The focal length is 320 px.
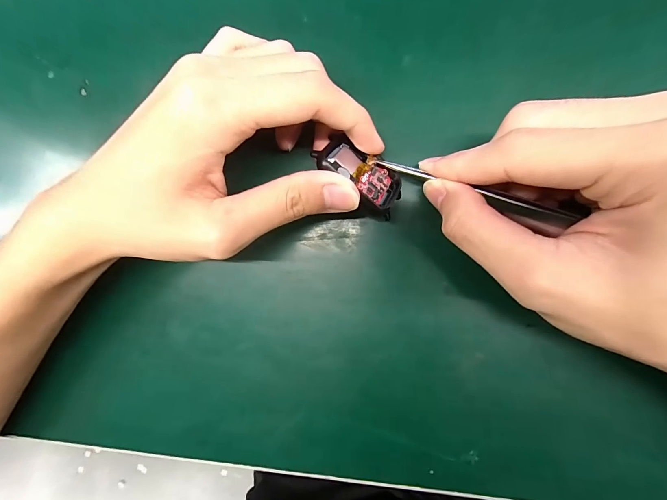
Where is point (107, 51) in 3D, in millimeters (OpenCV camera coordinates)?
(-146, -128, 208)

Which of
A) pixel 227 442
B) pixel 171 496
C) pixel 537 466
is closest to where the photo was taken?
pixel 537 466

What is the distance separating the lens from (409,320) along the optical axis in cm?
18.4

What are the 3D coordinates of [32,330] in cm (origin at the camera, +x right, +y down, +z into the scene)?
(-15.6, 4.2, 16.8)

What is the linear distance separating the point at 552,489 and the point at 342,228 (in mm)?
179

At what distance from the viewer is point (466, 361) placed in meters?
0.176

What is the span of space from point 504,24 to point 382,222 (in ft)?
0.411

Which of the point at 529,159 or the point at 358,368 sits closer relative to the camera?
the point at 529,159

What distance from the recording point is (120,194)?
14.2 cm

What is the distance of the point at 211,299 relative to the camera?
7.60 inches

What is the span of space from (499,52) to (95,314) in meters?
0.277

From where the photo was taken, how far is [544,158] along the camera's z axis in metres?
0.114

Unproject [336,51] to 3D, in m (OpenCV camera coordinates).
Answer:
(0.002, -0.115, 0.186)

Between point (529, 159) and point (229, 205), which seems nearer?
point (529, 159)

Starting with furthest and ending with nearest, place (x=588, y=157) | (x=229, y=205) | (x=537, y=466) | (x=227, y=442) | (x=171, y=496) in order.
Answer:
(x=171, y=496) → (x=227, y=442) → (x=537, y=466) → (x=229, y=205) → (x=588, y=157)

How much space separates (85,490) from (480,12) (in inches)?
58.64

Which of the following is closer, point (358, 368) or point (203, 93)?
point (203, 93)

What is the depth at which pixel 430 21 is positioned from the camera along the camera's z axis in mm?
180

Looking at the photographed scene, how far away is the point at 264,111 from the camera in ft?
0.421

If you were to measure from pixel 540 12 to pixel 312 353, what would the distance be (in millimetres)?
225

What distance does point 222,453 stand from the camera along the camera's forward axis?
0.200 metres

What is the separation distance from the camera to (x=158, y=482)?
996 mm

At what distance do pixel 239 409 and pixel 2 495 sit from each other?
1.630 m
